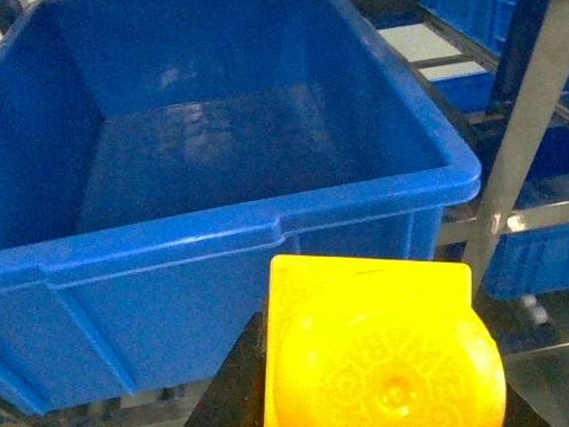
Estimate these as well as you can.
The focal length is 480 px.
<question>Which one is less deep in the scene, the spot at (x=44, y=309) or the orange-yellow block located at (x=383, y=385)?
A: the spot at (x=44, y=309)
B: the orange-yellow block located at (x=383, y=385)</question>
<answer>B</answer>
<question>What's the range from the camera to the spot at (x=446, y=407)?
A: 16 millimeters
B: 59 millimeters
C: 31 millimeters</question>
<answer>B</answer>
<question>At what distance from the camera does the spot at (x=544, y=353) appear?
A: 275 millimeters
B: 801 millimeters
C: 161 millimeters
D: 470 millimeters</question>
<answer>B</answer>
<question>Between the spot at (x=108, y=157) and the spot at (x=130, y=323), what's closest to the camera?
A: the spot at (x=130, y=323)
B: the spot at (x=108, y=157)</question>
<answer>A</answer>
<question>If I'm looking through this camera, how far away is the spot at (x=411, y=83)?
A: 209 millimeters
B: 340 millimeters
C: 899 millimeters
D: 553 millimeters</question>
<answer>B</answer>
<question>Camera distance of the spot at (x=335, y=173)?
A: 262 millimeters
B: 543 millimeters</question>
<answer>B</answer>
